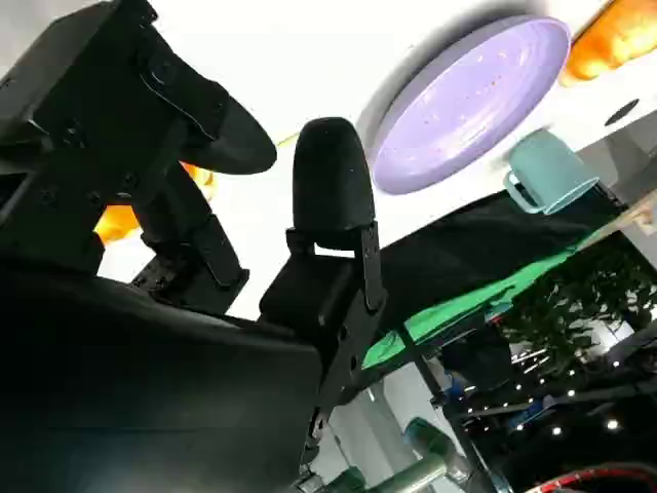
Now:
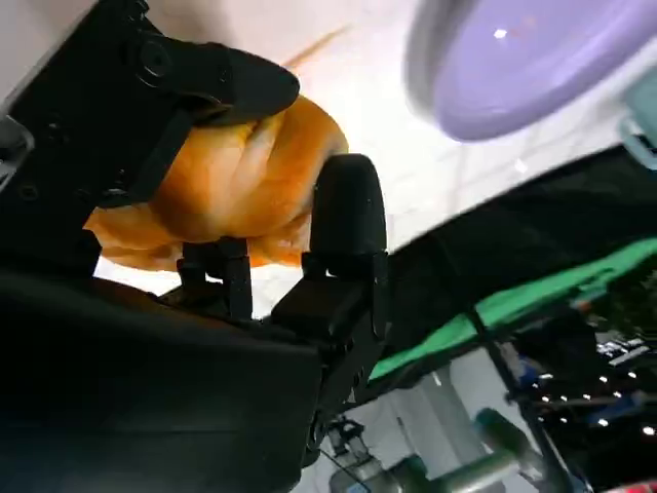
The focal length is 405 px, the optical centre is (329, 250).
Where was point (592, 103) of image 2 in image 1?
[485, 161]
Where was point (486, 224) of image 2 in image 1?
[410, 250]
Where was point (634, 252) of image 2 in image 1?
[530, 272]
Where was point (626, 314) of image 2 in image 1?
[534, 326]
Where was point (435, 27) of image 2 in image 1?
[372, 123]
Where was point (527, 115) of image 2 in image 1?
[437, 175]
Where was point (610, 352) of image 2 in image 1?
[523, 362]
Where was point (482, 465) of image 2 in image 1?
[414, 471]
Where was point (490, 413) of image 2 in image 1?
[419, 421]
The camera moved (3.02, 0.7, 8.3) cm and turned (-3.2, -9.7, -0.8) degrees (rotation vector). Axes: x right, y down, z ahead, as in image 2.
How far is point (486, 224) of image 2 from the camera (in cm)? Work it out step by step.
In image 1: (410, 250)
Lens distortion: small
With the camera's turn undone = (410, 250) rotated by (3.2, 9.7, 0.8) degrees = (485, 228)
Shift in y = 228 - 224 = 4 px, too small to triangulate
Depth ≈ 87.5 cm
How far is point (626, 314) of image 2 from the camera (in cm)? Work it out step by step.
In image 1: (534, 326)
Lens distortion: small
With the camera's turn undone = (534, 326) rotated by (3.2, 9.7, 0.8) degrees = (625, 313)
Shift in x = 625 - 626 = -1 px, too small to triangulate
Depth ≈ 360.6 cm
